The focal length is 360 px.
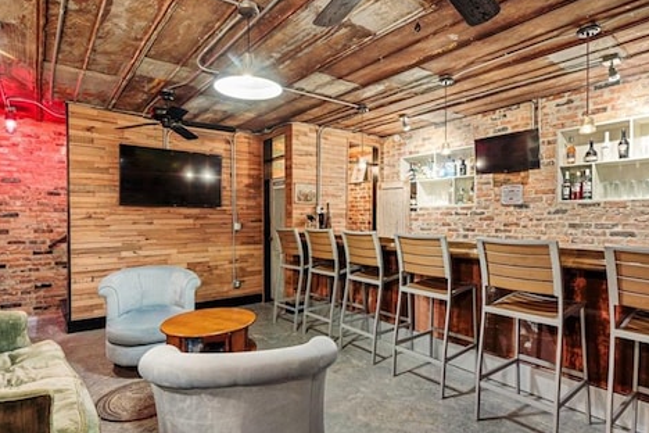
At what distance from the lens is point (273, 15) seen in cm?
253

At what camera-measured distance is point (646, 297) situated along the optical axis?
1.77m

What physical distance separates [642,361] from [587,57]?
2553 mm

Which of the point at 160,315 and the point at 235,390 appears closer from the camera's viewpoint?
the point at 235,390

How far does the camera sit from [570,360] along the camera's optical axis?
2.47 m

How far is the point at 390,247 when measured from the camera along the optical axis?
346cm

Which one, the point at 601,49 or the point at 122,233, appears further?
the point at 122,233

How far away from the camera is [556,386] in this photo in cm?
201

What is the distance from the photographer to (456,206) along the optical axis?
204 inches

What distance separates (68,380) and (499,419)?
2.65 meters

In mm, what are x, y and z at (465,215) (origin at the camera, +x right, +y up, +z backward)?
(1992, 8, -5101)

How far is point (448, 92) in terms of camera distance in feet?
13.4

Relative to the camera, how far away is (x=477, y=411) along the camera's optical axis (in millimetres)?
2376

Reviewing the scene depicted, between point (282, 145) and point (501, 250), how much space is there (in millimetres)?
4032

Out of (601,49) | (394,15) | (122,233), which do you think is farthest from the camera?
(122,233)

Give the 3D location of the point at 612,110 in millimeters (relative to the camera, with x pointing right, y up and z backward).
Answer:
(3045, 1120, -3799)

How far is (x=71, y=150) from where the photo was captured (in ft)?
14.7

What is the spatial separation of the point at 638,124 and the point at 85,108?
623 centimetres

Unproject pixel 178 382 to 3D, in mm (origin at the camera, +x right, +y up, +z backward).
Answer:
(-534, -607, -1340)

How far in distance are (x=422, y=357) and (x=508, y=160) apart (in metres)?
2.99

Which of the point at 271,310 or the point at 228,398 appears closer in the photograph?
the point at 228,398

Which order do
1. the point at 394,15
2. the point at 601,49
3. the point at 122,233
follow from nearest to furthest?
the point at 394,15 → the point at 601,49 → the point at 122,233

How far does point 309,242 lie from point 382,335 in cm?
127
